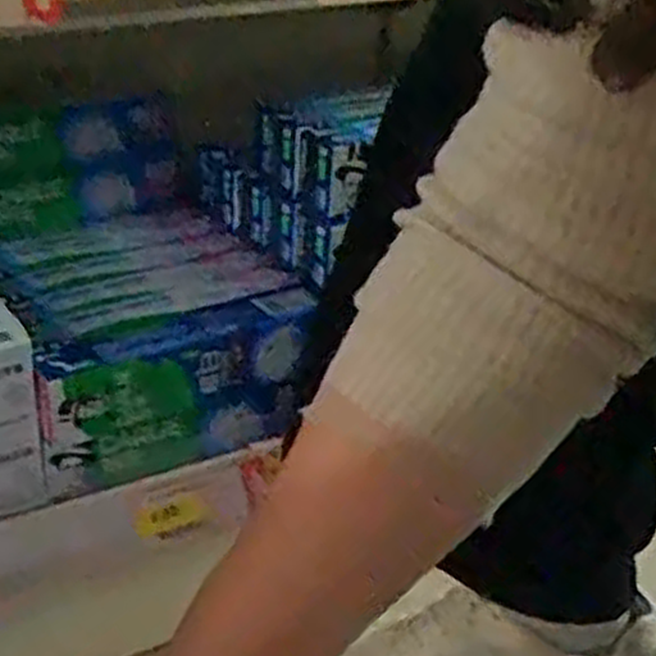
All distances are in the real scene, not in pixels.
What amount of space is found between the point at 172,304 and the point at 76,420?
10.4cm

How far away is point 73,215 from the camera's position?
25.86 inches

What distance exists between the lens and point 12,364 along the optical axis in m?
0.48

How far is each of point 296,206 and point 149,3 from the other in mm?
160

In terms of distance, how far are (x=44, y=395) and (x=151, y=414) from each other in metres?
0.07

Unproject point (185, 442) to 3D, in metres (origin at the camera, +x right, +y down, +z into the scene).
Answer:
(-0.087, 0.070, 0.559)

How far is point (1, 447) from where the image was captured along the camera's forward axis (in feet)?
1.62

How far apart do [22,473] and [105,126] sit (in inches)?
10.88

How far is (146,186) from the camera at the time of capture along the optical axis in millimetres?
672

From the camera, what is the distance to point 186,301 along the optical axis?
1.872 feet

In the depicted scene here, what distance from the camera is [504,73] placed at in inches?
13.26

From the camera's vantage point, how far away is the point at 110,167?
2.184ft

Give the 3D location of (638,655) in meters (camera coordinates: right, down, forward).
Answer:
(0.182, 0.196, 0.595)

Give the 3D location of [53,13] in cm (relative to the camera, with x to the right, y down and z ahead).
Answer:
(-13.8, -15.9, 45.5)

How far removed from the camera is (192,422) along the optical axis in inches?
21.80

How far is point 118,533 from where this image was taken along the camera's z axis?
0.56m

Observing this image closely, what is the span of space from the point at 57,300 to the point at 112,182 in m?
0.13

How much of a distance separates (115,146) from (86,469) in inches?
10.09
